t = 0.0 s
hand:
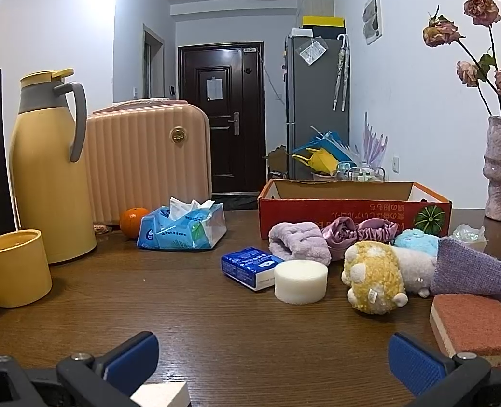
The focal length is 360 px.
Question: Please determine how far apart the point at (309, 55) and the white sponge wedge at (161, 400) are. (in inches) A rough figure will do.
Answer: 128

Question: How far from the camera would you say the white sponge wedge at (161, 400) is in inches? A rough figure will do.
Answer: 8

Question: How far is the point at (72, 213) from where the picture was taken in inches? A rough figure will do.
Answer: 21

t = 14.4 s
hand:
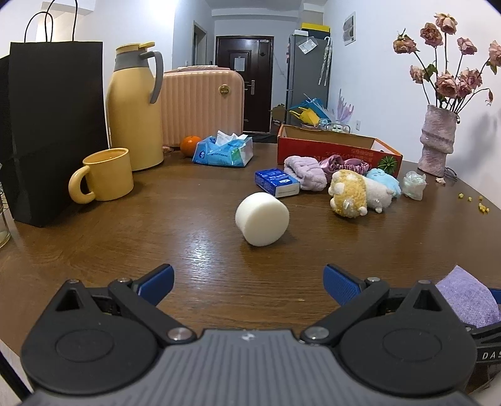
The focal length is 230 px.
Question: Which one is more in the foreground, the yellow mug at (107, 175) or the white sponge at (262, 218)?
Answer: white sponge

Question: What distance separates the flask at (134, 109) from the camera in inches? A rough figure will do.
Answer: 17

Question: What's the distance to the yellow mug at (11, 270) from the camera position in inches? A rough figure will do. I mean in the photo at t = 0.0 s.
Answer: 14

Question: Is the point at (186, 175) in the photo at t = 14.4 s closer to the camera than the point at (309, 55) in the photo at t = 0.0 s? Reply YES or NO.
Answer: YES

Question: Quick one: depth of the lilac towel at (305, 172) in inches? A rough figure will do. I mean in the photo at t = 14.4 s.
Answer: 16

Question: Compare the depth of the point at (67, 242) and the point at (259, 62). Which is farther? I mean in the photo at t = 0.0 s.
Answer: point at (259, 62)

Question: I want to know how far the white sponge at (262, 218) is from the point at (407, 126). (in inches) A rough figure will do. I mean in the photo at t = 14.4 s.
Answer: 52

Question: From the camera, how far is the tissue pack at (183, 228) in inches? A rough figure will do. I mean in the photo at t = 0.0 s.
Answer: 22

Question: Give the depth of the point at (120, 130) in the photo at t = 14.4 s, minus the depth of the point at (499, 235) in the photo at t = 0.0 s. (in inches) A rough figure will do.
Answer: -5

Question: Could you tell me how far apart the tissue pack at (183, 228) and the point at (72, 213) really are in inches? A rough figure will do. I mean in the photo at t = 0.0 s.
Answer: 7

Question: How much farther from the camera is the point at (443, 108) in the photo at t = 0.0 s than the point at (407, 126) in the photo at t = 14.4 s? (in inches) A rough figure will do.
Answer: 12

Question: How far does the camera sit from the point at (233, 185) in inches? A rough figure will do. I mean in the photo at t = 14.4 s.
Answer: 18

